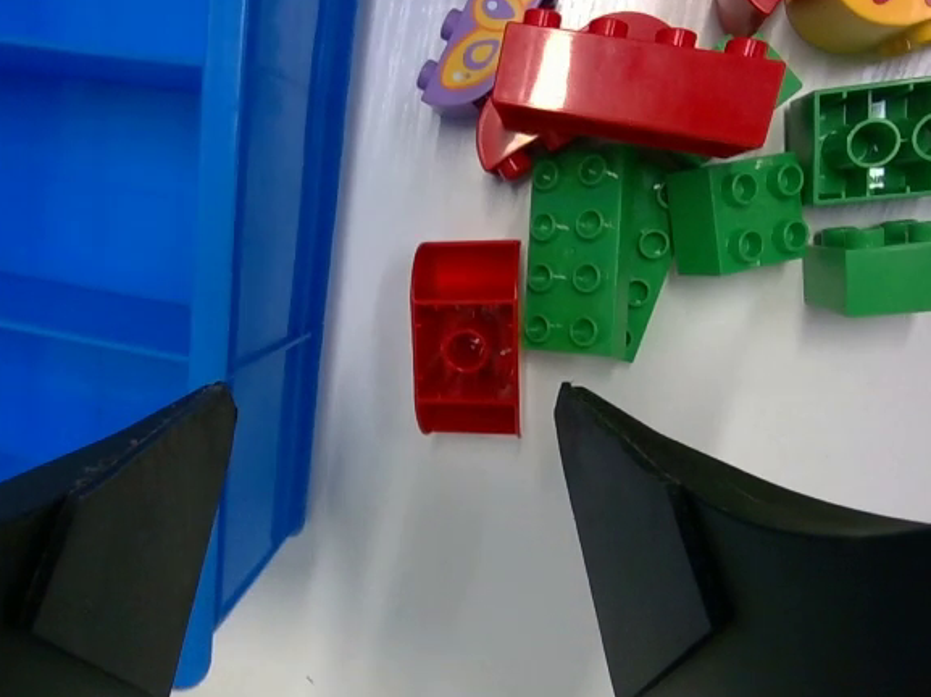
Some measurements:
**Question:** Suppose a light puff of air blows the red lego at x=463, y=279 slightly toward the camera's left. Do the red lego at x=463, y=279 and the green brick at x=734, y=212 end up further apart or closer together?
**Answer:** further apart

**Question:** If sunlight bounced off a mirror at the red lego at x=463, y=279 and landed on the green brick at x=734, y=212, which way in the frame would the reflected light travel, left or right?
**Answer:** right

